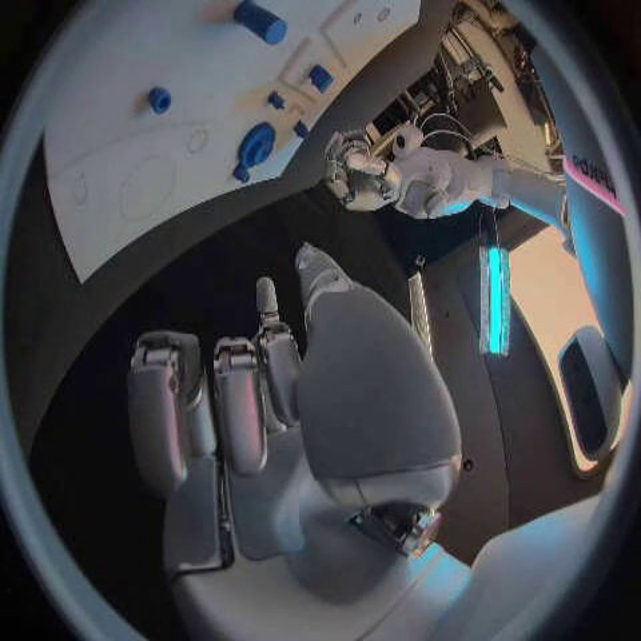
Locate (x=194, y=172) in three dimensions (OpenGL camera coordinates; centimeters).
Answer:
(-14.0, 13.6, -15.2)

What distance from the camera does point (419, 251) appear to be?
2454 mm

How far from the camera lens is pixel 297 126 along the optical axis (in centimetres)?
23.4

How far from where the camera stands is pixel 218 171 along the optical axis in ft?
0.615

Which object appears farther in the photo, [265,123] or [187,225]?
[187,225]

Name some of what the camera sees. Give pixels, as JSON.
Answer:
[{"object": "task board", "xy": [159, 162]}]

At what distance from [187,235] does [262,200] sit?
23.5 cm

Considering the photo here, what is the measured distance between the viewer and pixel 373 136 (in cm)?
130.0

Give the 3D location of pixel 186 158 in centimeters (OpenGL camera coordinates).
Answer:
(-13.2, 13.3, -12.6)

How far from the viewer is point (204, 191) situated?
0.636 feet

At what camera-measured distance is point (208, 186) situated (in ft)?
0.634

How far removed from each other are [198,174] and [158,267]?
0.148m

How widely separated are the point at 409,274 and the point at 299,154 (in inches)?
107.26

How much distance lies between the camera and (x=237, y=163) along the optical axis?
0.207 m

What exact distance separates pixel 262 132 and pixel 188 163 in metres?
0.100

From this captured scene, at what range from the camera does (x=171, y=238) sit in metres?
0.211
